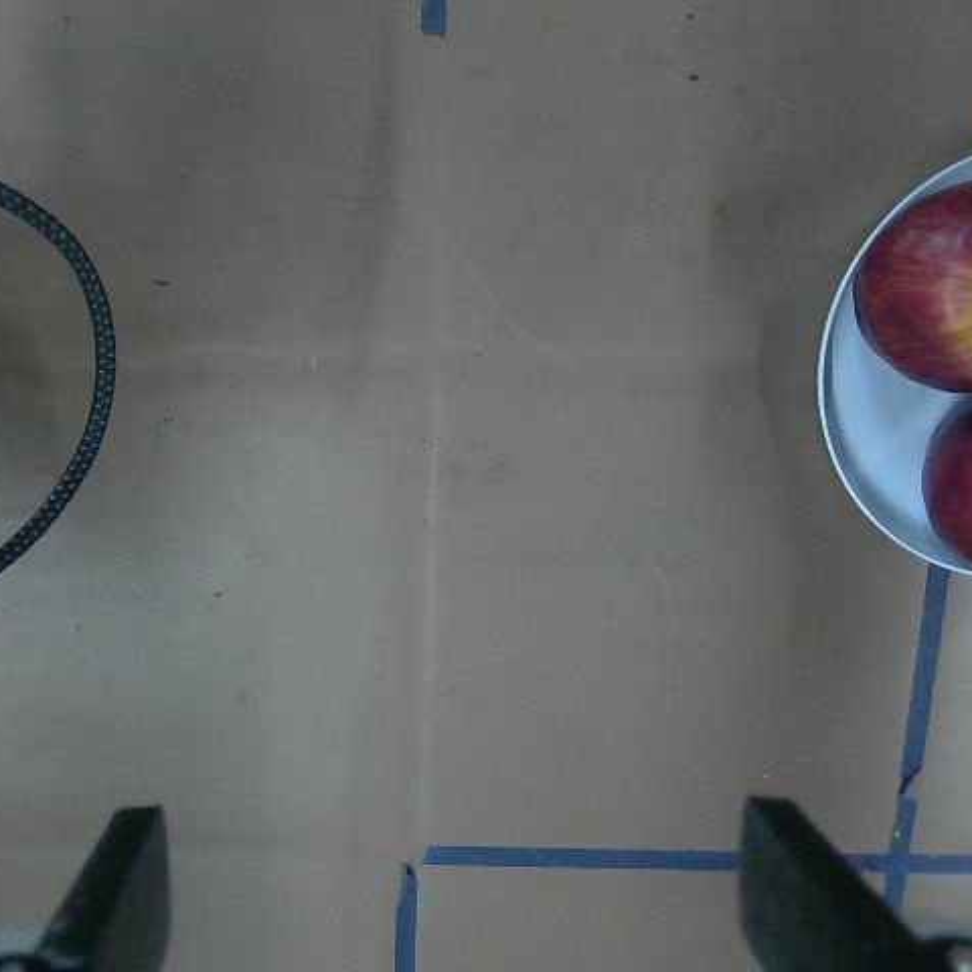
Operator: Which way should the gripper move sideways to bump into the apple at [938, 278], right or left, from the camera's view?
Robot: right
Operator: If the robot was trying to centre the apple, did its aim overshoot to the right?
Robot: no
